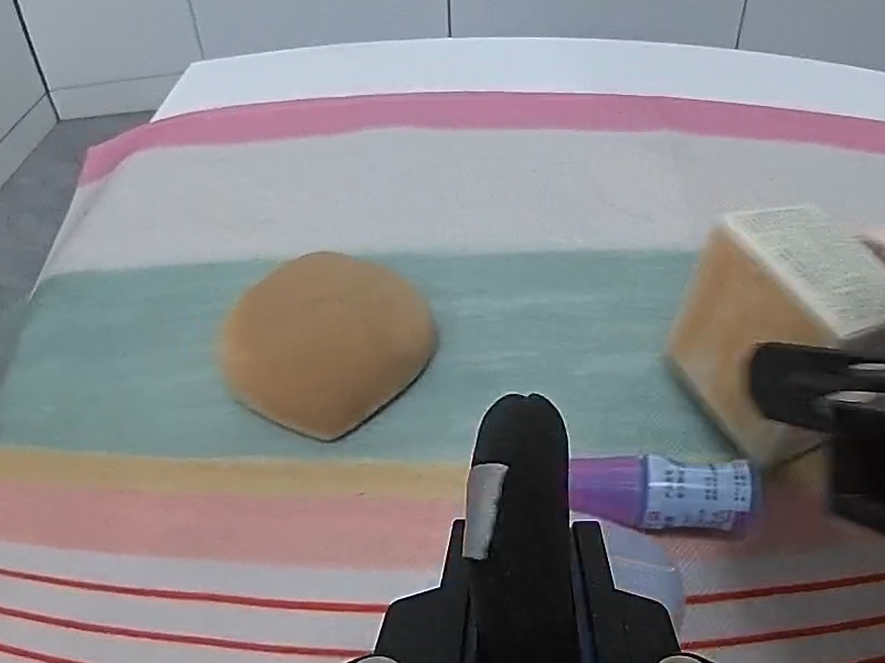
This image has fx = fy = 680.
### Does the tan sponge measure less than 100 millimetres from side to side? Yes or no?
yes

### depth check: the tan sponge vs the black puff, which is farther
tan sponge

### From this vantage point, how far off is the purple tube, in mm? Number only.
164

